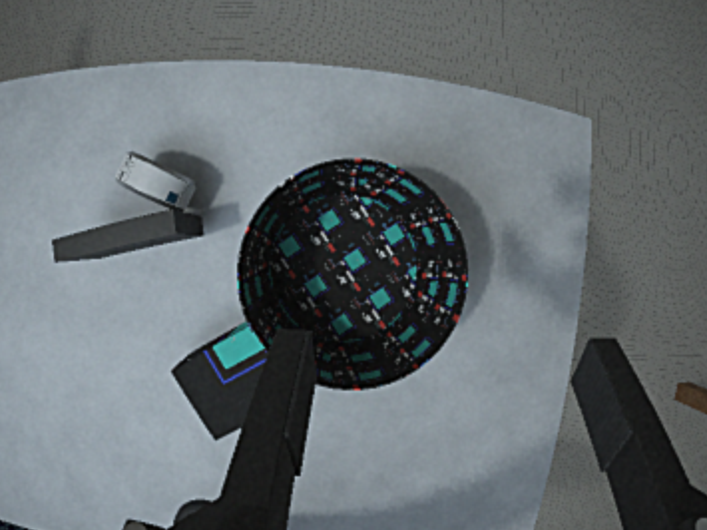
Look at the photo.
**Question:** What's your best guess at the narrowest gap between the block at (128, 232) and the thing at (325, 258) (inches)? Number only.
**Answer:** 3

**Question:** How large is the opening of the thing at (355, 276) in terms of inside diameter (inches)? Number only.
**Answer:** 7

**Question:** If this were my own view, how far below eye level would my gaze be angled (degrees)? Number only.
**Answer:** 84

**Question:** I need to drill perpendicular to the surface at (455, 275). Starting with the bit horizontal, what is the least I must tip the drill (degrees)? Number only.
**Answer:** 2

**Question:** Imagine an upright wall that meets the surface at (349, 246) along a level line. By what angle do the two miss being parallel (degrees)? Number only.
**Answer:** 90

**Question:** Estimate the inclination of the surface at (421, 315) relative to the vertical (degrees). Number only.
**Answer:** 7

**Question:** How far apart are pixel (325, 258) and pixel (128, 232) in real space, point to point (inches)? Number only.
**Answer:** 8

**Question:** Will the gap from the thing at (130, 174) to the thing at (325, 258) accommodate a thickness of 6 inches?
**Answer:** nope

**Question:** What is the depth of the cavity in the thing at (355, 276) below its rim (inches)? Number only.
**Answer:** 5

